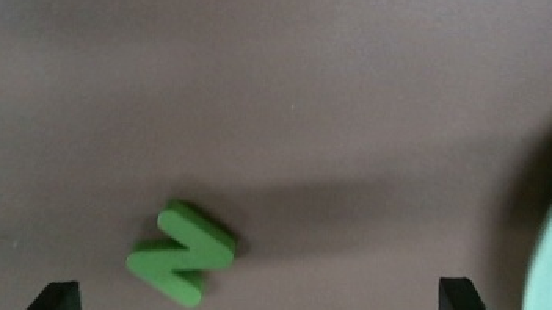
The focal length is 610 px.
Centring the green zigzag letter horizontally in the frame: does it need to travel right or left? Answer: Right
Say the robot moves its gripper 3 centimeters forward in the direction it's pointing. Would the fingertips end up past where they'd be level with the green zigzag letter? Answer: No
